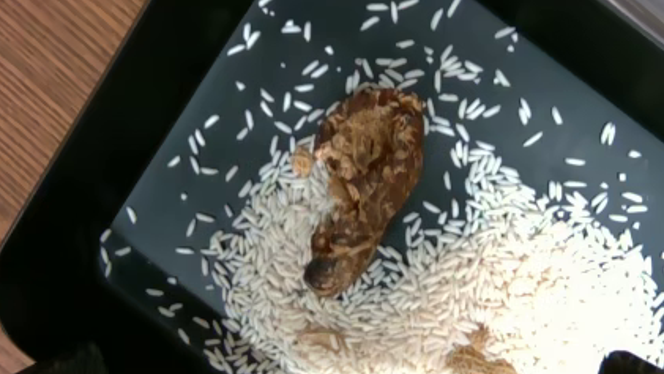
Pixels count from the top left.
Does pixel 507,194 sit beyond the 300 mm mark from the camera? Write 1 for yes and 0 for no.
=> 0
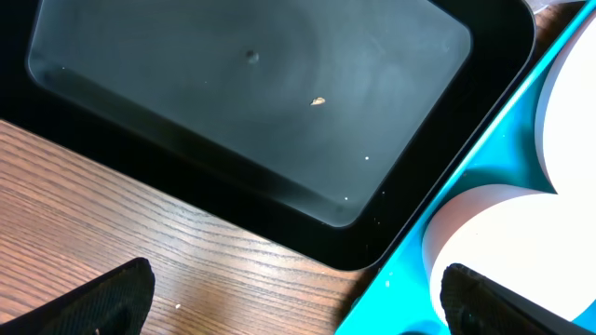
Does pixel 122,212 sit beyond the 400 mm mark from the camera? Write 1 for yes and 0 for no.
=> 0
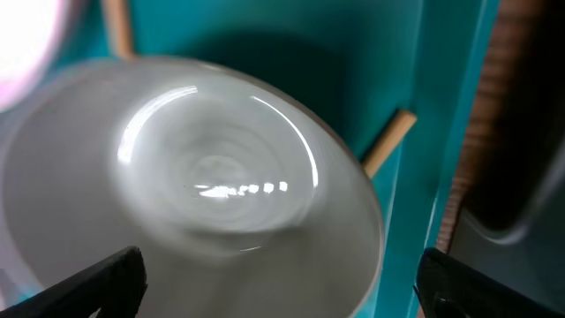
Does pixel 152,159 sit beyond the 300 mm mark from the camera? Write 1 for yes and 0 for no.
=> 0
